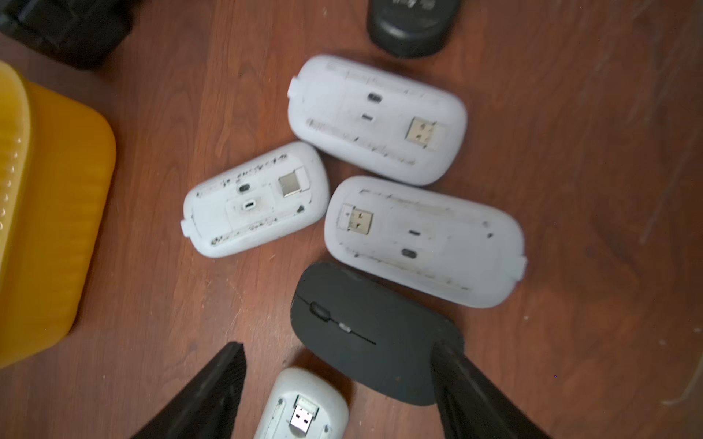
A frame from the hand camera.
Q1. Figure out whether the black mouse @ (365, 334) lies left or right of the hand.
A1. right

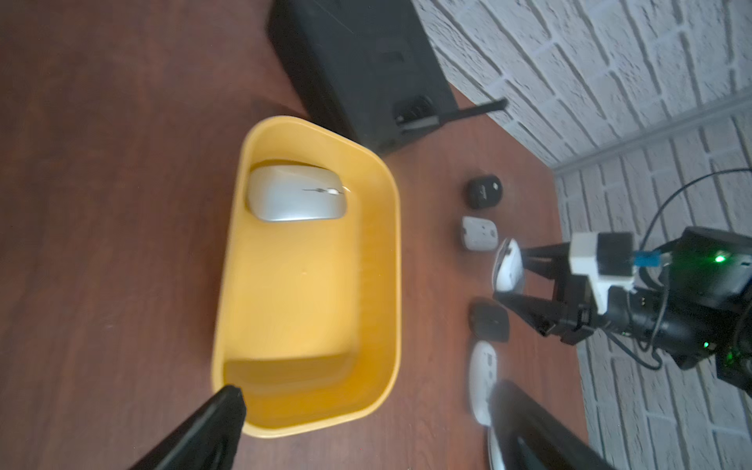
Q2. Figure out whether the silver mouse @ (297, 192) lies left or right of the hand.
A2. left

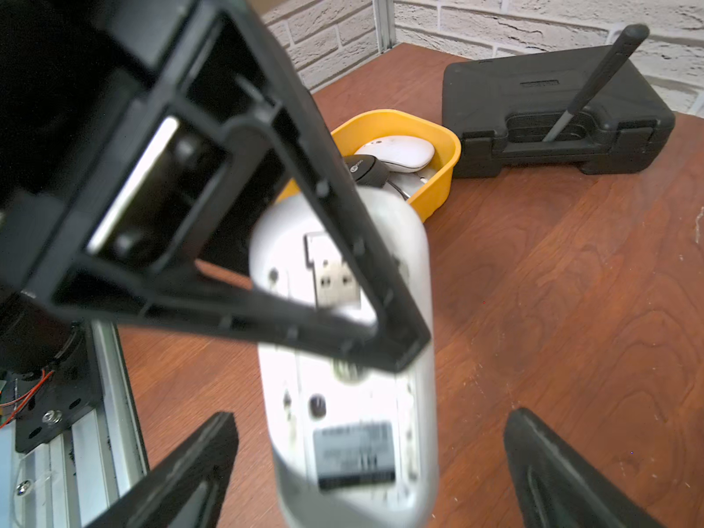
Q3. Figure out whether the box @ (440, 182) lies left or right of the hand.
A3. right

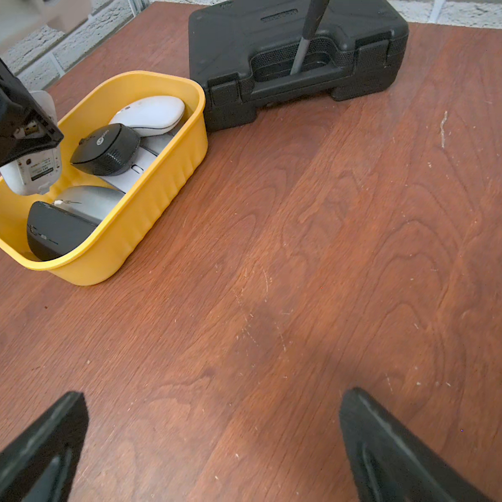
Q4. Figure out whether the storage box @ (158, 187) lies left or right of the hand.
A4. left

